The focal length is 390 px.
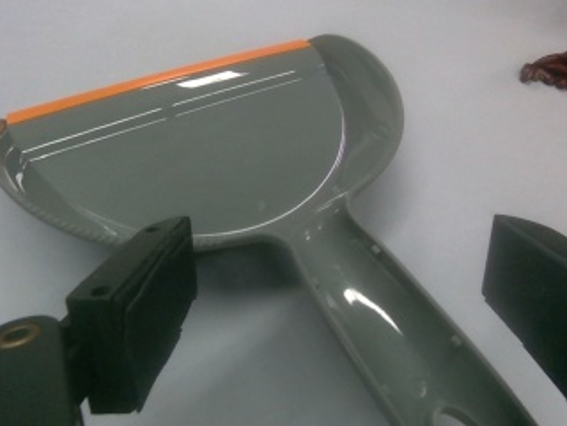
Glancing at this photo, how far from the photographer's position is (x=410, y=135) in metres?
0.20

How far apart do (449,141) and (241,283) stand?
0.442ft

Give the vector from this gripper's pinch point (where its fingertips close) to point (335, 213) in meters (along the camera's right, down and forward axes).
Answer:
(0.008, -0.007, 0.055)

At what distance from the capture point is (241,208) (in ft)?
0.56

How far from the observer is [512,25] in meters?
0.28

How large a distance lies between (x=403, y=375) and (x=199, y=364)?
6.7 cm

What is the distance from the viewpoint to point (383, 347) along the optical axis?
0.12 metres

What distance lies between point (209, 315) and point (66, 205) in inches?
3.31

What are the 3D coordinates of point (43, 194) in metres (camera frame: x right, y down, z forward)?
(-0.105, -0.008, 0.174)

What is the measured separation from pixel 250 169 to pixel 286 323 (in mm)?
78

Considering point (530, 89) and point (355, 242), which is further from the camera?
point (530, 89)

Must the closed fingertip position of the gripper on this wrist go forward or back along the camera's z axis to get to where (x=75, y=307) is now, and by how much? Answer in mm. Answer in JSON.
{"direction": "back", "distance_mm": 48}

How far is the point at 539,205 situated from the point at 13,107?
0.28 m

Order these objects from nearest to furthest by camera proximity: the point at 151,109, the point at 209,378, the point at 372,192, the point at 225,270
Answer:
the point at 209,378, the point at 225,270, the point at 372,192, the point at 151,109

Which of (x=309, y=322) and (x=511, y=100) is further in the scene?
(x=511, y=100)

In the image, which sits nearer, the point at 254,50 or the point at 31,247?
the point at 31,247

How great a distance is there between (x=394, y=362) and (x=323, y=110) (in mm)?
142

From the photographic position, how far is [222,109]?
21.1 centimetres

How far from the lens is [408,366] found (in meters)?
0.11

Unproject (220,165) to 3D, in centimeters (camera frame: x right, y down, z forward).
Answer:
(-3.0, -2.3, 18.7)

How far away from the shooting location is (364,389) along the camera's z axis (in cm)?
12.6

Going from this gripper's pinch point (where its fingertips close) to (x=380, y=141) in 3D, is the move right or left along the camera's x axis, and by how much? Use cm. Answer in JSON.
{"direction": "right", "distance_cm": 3.5}

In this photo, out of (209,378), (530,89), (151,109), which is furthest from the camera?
(530,89)

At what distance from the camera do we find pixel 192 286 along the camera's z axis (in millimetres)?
97

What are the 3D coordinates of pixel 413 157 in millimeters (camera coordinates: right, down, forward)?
(67, -29, 195)

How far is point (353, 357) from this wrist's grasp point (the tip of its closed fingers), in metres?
0.04

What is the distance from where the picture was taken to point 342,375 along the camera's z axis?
130 millimetres
